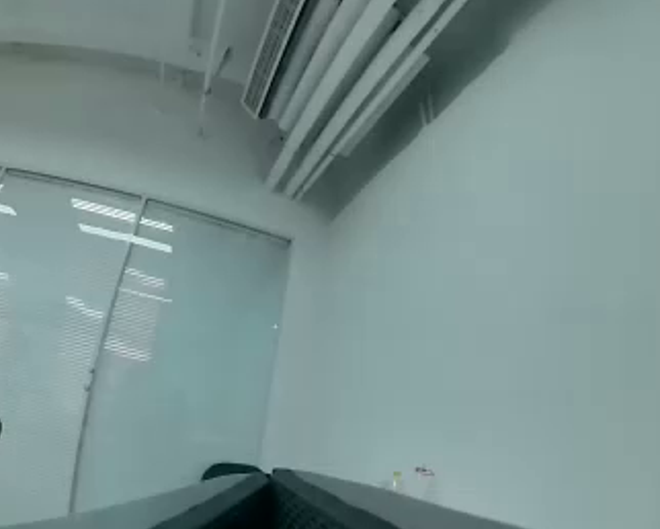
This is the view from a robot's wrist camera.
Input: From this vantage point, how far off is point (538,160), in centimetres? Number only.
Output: 103.5
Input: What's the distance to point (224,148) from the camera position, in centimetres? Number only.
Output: 251.0
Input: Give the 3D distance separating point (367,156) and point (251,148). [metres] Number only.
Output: 1.006
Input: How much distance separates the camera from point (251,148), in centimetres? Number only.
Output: 263.6
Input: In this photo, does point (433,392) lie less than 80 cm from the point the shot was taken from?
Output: Nope
